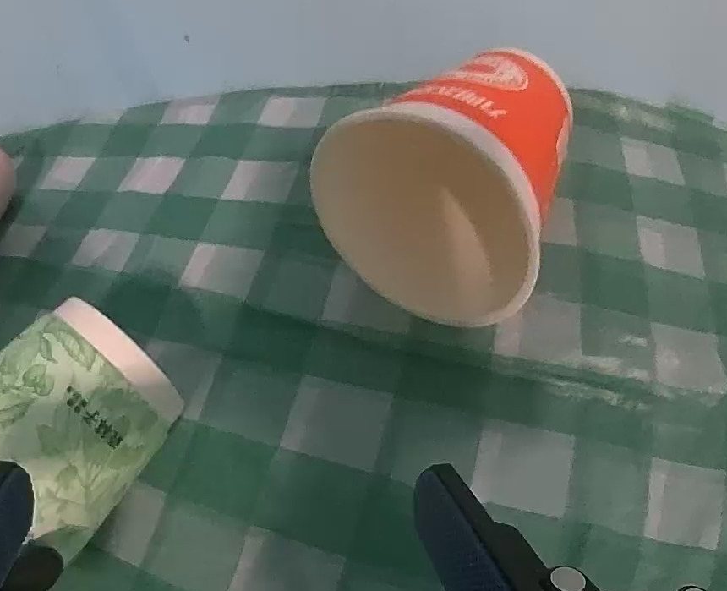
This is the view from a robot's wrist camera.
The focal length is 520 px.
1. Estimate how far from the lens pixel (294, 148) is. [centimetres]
Maybe 26.8 cm.
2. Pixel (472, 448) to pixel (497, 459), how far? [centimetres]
Around 1.0 cm, point to point.
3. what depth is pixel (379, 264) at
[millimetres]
The depth is 211 mm.
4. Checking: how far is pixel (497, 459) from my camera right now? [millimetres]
Around 171 mm.
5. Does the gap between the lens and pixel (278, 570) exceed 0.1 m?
Yep.
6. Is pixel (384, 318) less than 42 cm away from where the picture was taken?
Yep.
